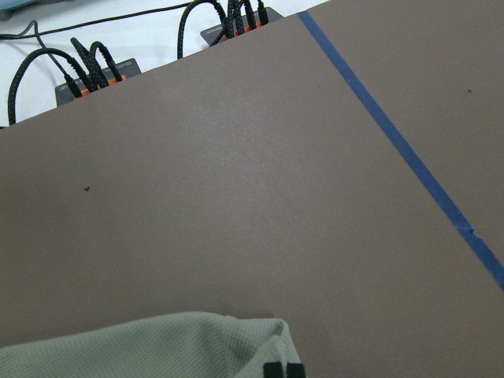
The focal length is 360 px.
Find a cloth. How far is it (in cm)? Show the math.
Position in the image: (187, 344)
Edges: (16, 345), (293, 345)
Apparent size = 293 - 16 = 277 px
Actual size ≈ 16.2 cm
Distance from the camera = focal length × actual size / apparent size = 360 × 16.2 / 277 = 21.1 cm
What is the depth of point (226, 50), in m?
0.306
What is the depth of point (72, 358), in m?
0.210
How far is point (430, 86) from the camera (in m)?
0.286
